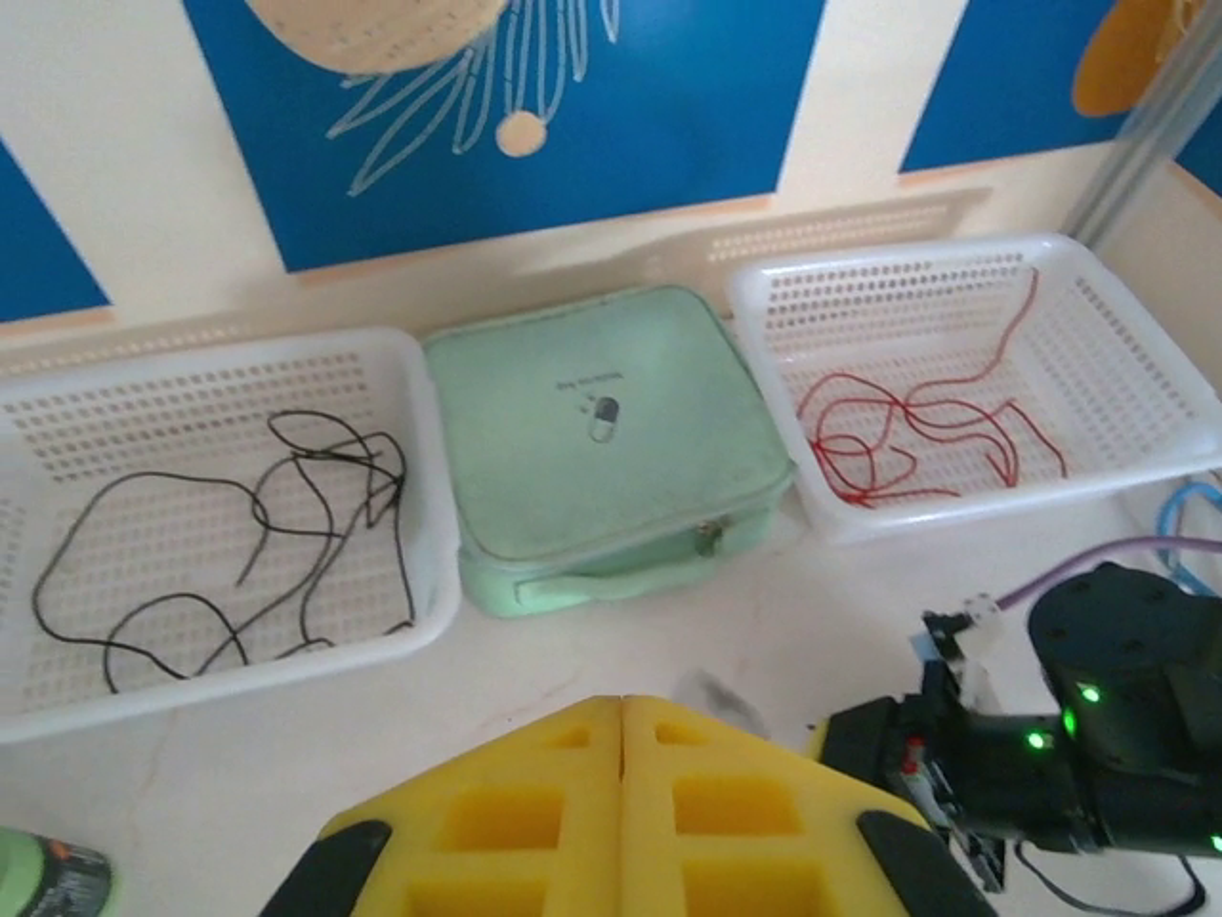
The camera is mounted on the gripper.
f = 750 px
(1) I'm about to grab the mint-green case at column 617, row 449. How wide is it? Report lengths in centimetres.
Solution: Looks like 23.5 centimetres.
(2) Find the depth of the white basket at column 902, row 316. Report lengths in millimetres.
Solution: Close to 715 millimetres.
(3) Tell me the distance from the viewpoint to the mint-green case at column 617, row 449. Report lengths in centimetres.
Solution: 54.5 centimetres or so.
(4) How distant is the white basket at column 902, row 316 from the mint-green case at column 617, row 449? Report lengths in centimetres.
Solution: It's about 34.6 centimetres.
